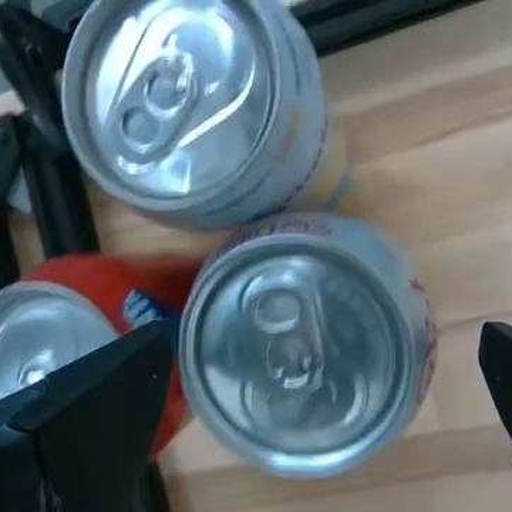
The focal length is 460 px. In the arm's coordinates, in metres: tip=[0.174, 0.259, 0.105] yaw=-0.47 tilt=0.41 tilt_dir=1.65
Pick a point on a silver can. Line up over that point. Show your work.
Silver can: at (309, 342)
Where the gripper would land: (329, 341)
Gap right in the image ≈ -0.003 m
Gap up in the image ≈ 0.001 m
Image right, in the arm's axes = (cos(yaw), sin(yaw)) = (cos(-0.47), sin(-0.47)) = (0.892, -0.453)
Image up, in the arm's axes = (-sin(yaw), cos(yaw)) = (0.453, 0.892)
Move = gap right · image right + gap up · image up = -0.003 · (0.892, -0.453) + 0.001 · (0.453, 0.892) = (-0.002, 0.002) m
New position = tip + move = (0.174, 0.259) + (-0.002, 0.002) = (0.172, 0.261) m
Length of the move = √((-0.002)² + 0.002²) = 0.003 m
Already lined up (within 0.02 m)? 0.003 < 0.02, so yes
